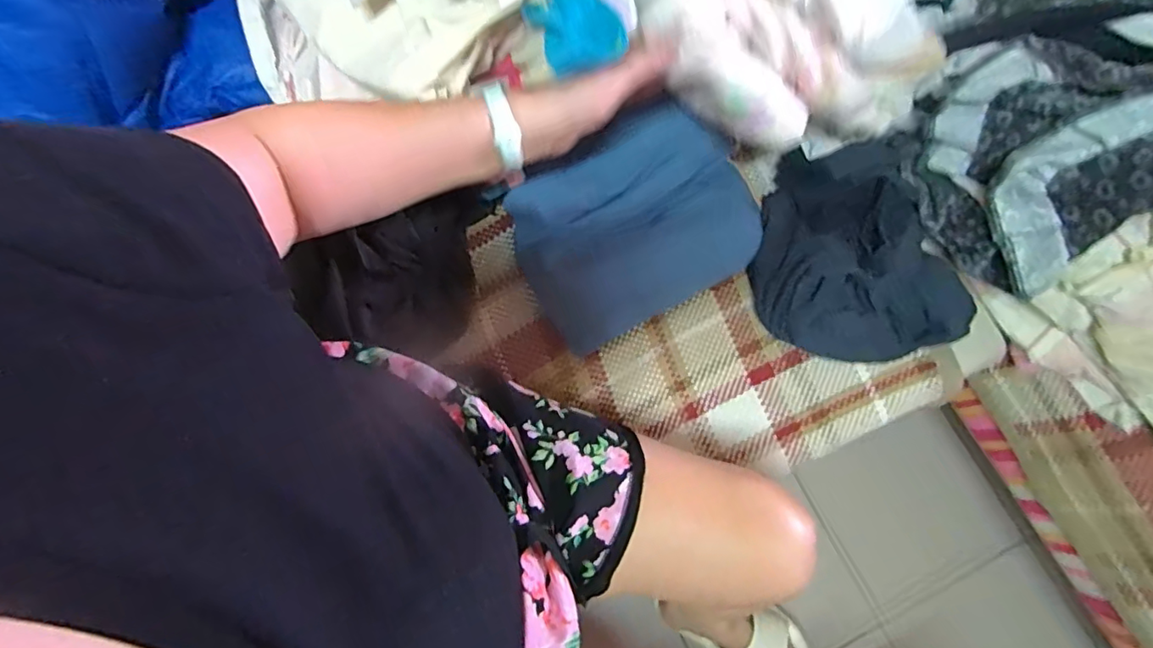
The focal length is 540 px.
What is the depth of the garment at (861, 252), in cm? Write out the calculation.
Edges: (754, 306), (976, 306)
Real size ≈ 24.9 cm
Size in pixels = 976 - 754 = 222 px
Distance = focal length × real size / size in pixels = 540 × 24.9 / 222 = 60.6 cm
